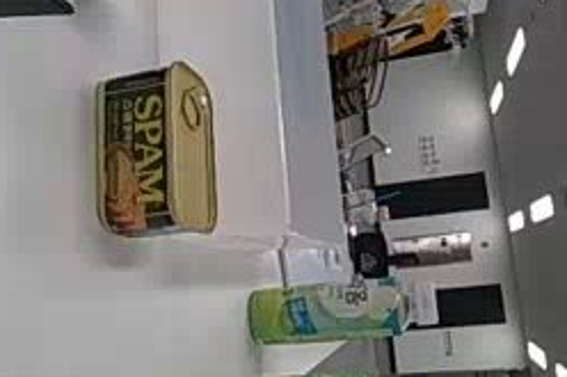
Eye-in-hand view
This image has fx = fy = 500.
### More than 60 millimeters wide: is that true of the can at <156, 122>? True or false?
true

